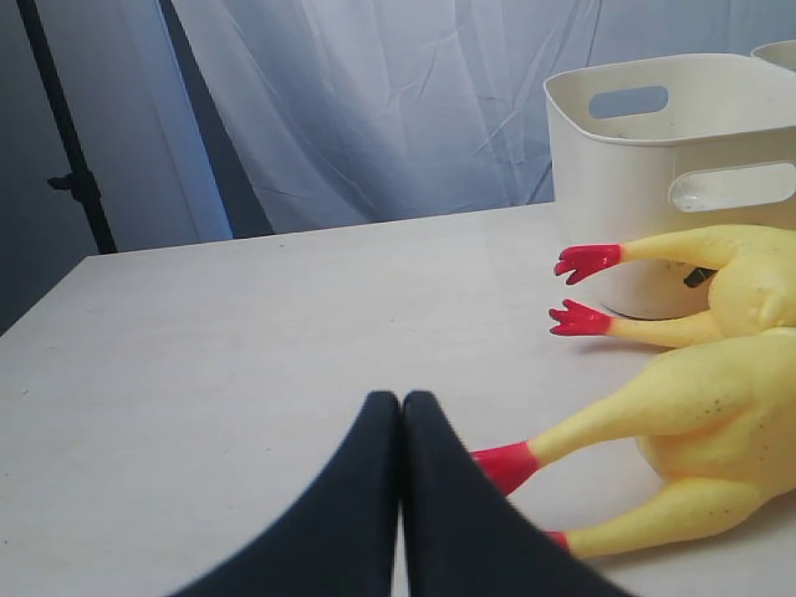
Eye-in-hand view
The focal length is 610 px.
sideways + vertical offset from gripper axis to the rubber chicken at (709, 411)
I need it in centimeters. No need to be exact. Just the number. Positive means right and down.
(14, 8)
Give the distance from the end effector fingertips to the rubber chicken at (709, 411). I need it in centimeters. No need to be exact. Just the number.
21
